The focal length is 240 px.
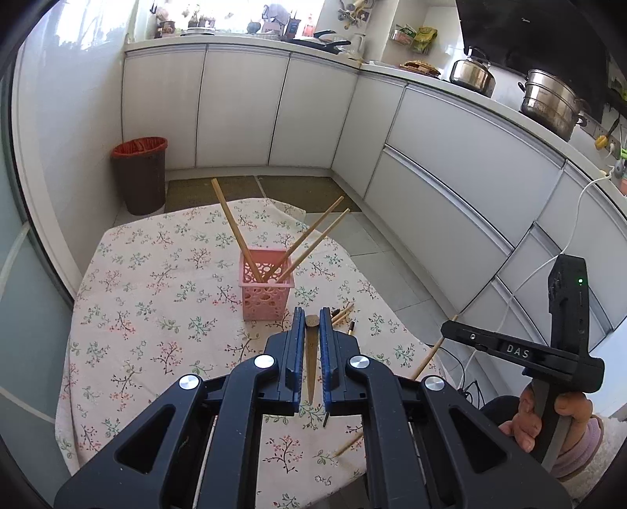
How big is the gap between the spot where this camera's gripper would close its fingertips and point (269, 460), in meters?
0.26

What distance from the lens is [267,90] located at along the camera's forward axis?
968 millimetres

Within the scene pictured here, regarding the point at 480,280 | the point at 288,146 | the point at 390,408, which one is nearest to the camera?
the point at 390,408

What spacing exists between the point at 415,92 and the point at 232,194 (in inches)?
38.77

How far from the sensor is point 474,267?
0.69 metres

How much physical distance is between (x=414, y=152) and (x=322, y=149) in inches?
24.93

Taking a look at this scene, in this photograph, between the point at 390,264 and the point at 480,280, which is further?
the point at 390,264

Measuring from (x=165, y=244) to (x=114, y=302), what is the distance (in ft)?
0.57

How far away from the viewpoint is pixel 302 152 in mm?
1313

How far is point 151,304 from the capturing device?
351 mm

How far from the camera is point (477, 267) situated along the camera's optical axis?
0.69 meters

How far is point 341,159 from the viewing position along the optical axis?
1344 mm

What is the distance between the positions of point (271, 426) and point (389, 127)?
3.764 ft

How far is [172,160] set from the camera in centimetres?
102.3

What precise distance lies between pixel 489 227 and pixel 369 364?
785 millimetres

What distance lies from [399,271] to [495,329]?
1.599ft

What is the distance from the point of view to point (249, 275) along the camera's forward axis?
379 millimetres

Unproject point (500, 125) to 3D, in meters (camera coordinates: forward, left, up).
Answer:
(0.505, -0.585, 0.410)

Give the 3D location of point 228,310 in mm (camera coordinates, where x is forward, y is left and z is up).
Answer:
(391, 146, -93)

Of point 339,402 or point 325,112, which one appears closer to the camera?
point 339,402

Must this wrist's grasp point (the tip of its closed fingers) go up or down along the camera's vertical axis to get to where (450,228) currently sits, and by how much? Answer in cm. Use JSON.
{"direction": "up", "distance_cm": 13.6}

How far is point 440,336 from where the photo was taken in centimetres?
77.9

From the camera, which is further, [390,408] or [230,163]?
[230,163]

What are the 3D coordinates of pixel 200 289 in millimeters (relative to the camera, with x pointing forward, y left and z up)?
(407, 208, -60)

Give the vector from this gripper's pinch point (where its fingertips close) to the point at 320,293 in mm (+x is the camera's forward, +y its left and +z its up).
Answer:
(340, -13, -37)

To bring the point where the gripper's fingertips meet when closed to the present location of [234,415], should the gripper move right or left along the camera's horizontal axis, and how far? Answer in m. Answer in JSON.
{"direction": "left", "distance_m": 0.021}

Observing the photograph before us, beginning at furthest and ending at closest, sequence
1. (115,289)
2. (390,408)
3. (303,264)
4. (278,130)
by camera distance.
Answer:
(278,130) → (303,264) → (115,289) → (390,408)
